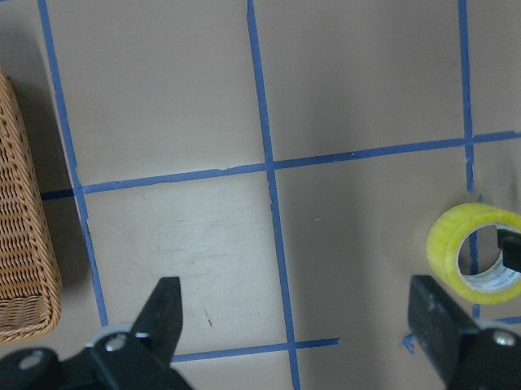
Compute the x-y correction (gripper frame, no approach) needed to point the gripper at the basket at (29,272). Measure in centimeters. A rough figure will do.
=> Left by 31 cm, down by 12 cm
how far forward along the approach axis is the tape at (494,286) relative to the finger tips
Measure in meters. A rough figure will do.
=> 0.27 m
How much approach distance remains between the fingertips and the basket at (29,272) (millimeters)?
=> 284 mm
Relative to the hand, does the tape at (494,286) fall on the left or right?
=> Right
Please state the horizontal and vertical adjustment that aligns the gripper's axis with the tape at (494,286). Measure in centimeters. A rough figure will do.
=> Right by 25 cm, down by 13 cm
